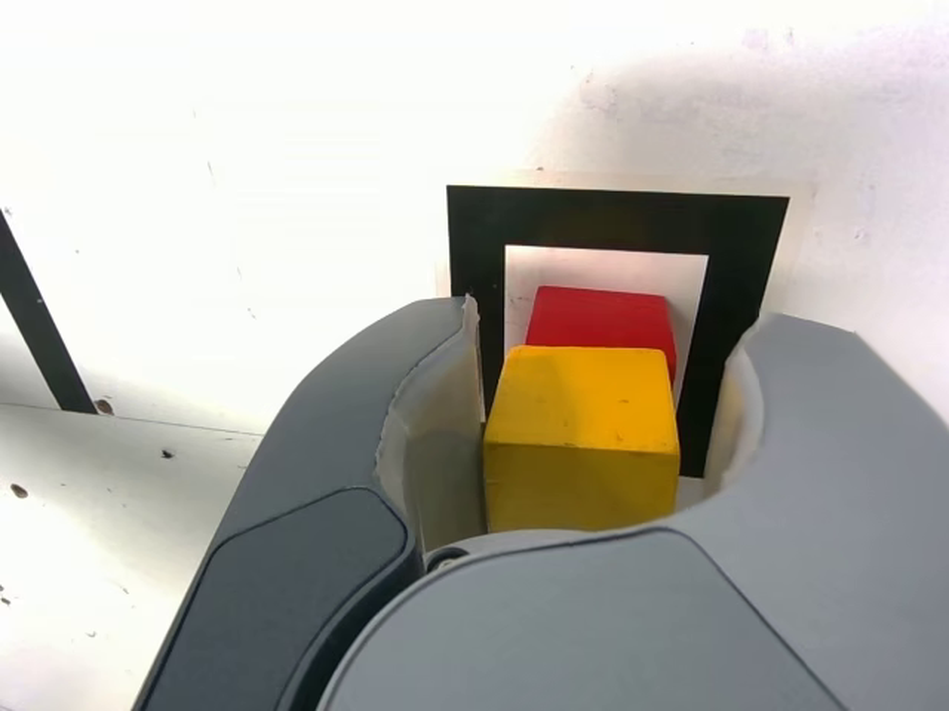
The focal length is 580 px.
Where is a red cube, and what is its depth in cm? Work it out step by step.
Position in the image: (602, 314)
Edge pixels: (534, 303), (674, 342)
Apparent size = √((674 − 534)² + (342 − 303)²) = 145 px
Actual size ≈ 4.2 cm
Depth = focal length × actual size ÷ apparent size = 580 × 4.2 ÷ 145 = 16.8 cm
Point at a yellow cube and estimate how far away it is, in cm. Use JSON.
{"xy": [580, 439], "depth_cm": 11.9}
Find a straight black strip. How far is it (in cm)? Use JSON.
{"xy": [37, 334], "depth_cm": 24.3}
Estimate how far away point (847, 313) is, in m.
0.171
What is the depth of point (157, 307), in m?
0.222
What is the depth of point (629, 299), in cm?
17.8
